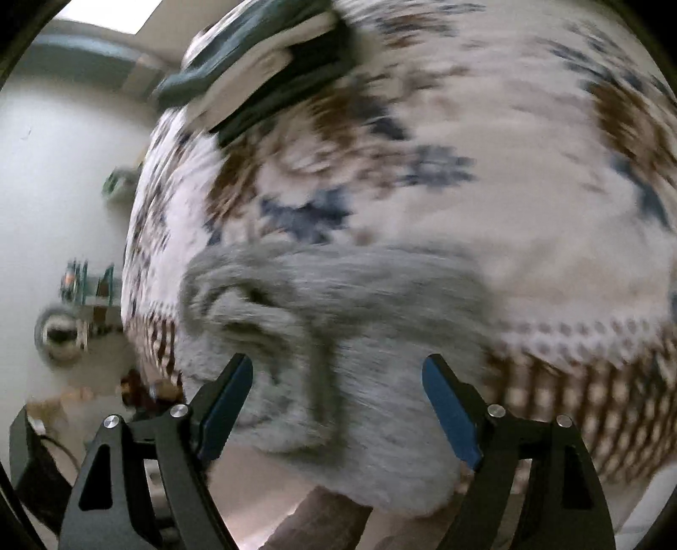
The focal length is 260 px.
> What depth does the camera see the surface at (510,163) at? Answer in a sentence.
The camera sees the surface at (510,163) at a depth of 0.18 meters.
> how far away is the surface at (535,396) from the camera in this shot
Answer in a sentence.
The surface at (535,396) is at a depth of 0.16 meters.
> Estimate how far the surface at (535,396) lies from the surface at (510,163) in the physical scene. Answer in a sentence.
The distance of the surface at (510,163) from the surface at (535,396) is about 0.21 meters.
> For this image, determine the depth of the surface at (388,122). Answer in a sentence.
From where the picture was taken, the surface at (388,122) is about 0.26 meters away.
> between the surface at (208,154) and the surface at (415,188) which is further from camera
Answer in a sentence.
Given the surface at (208,154) and the surface at (415,188), the farther one from the lens is the surface at (208,154).
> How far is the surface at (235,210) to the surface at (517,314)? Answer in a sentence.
A string stretched from the surface at (235,210) to the surface at (517,314) would measure 0.42 meters.
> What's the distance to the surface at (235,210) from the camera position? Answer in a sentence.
The camera sees the surface at (235,210) at a depth of 0.40 meters.
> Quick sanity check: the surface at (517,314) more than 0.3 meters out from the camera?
No.
